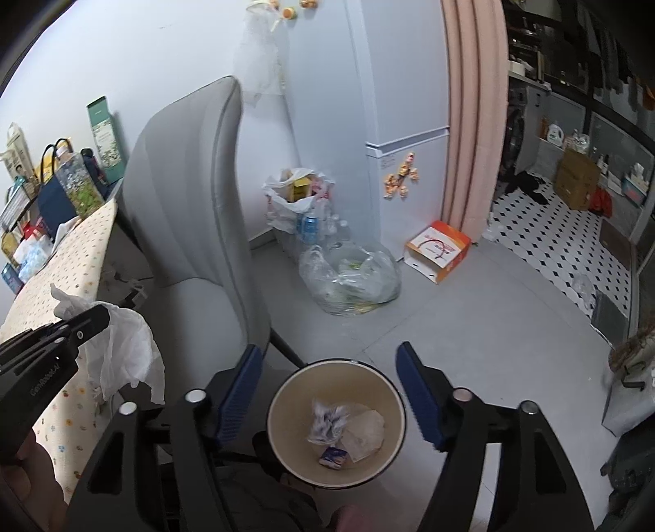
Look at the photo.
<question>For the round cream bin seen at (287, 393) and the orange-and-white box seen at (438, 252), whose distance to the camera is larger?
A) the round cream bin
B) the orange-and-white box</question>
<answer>B) the orange-and-white box</answer>
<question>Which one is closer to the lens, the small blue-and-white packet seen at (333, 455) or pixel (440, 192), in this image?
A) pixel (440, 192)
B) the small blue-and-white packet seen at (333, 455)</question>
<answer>B) the small blue-and-white packet seen at (333, 455)</answer>
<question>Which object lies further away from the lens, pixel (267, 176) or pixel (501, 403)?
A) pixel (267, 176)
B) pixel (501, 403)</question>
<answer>A) pixel (267, 176)</answer>
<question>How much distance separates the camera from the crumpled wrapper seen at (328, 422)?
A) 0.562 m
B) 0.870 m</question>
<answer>A) 0.562 m</answer>
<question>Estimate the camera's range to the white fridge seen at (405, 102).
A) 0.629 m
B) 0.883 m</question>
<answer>A) 0.629 m</answer>
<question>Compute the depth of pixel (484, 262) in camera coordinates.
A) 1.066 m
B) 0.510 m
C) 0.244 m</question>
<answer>A) 1.066 m</answer>
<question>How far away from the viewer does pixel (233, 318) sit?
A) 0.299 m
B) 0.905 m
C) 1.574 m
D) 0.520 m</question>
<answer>D) 0.520 m</answer>
